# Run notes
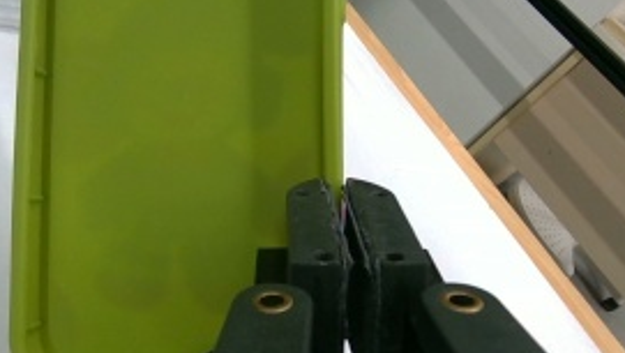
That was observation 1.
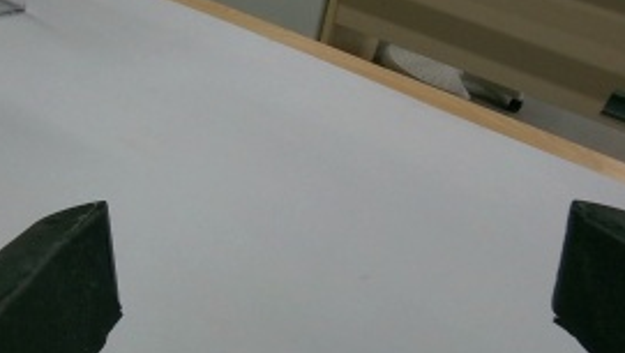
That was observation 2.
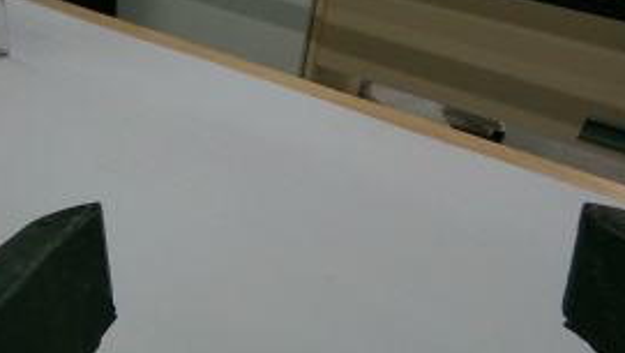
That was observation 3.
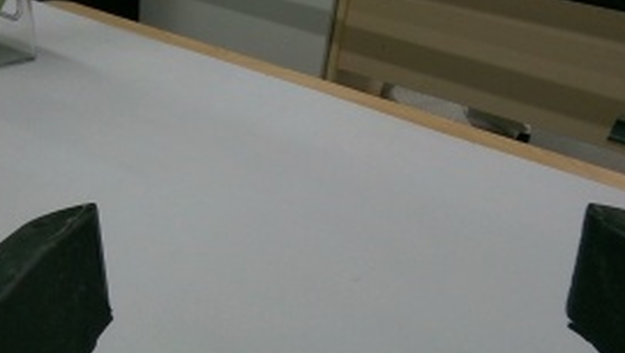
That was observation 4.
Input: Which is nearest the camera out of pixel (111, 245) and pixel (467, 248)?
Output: Pixel (111, 245).
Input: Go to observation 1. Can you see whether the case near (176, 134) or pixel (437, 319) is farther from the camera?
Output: The case near (176, 134).
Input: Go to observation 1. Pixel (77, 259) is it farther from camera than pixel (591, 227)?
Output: No.
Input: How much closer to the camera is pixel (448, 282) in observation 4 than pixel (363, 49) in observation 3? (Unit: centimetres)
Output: 125.9 centimetres.
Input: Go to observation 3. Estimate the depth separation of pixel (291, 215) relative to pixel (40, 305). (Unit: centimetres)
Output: 22.1 centimetres.
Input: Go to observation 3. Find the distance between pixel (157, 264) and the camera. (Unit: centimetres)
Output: 23.3 centimetres.
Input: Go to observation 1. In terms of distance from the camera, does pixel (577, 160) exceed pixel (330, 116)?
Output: Yes.
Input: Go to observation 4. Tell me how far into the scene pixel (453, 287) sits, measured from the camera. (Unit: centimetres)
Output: 24.9 centimetres.
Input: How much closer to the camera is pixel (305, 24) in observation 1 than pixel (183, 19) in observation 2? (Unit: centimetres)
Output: 33.8 centimetres.
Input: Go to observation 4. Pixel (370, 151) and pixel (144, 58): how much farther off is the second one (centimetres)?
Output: 10.4 centimetres.
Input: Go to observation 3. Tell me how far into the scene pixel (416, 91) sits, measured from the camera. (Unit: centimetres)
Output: 149.0 centimetres.
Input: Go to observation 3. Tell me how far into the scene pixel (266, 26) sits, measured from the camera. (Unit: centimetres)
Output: 157.4 centimetres.
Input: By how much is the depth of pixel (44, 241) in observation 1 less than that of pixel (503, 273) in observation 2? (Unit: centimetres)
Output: 14.5 centimetres.
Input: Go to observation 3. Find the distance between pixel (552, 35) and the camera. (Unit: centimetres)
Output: 127.6 centimetres.
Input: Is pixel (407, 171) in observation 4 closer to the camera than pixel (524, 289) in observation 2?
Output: No.
